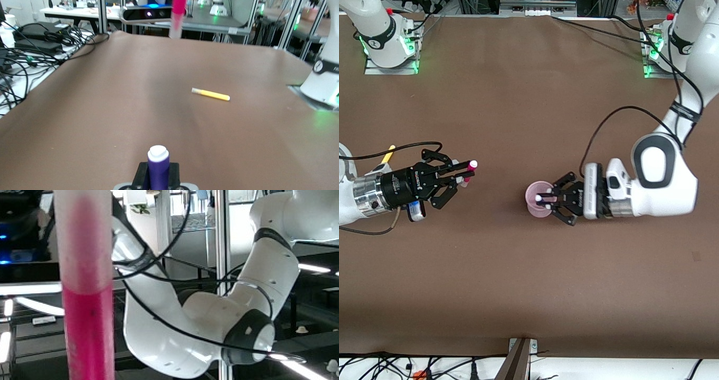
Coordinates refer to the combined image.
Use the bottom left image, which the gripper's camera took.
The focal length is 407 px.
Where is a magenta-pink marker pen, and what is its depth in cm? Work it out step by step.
Location: (86, 369)
Endpoints: (64, 323), (113, 321)
Size in pixels = sqrt((113 - 64)^2 + (323 - 321)^2) = 49 px
Actual size ≈ 1.5 cm
Distance from the camera = focal length * actual size / size in pixels = 407 * 1.5 / 49 = 12.5 cm
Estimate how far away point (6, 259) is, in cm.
34.7
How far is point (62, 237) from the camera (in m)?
0.110
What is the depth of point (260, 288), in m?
0.783
